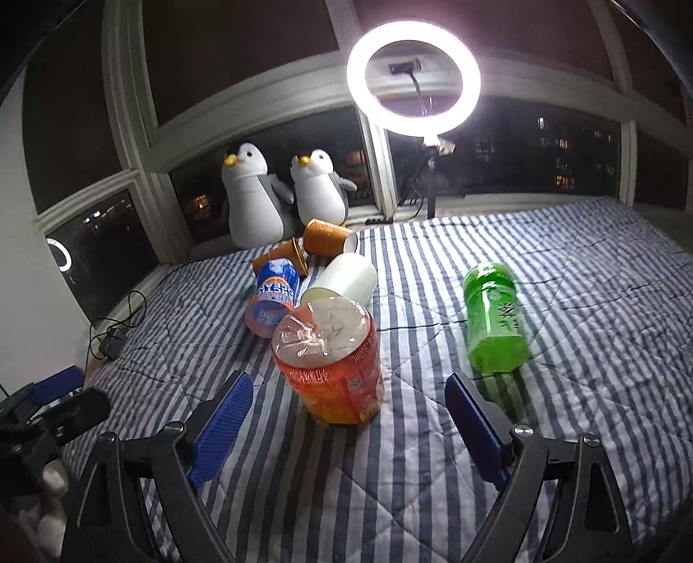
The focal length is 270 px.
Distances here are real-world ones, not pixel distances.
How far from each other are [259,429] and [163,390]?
0.598 feet

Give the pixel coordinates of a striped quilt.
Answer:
(563, 389)

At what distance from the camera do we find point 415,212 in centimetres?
60.8

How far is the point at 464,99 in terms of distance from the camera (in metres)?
0.366

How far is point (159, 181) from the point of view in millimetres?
636

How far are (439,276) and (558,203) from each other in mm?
566

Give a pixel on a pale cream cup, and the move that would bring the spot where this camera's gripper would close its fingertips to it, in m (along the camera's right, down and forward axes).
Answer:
[341, 279], offset (-0.008, -0.060, 0.175)

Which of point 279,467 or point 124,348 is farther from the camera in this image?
point 124,348

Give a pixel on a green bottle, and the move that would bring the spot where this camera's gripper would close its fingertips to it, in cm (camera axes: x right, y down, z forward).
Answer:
[494, 320], offset (13.0, -1.8, 8.4)

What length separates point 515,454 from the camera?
0.058 meters

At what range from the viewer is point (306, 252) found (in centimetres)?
49.2

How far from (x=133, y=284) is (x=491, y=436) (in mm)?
929

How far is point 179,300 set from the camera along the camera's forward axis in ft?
1.659

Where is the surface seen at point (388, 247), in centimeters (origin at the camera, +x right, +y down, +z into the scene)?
(7.5, -9.6, 48.4)

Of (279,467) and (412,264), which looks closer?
(279,467)

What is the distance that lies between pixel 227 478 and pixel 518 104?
0.910 meters

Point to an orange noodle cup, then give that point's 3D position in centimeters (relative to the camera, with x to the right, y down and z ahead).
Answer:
[331,361], at (-1.1, 4.1, 17.2)

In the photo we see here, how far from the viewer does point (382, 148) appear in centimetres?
56.0

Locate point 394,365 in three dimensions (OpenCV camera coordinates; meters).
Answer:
(0.048, 0.067, 0.268)

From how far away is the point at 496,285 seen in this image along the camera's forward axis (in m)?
0.245

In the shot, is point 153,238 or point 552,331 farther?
point 153,238
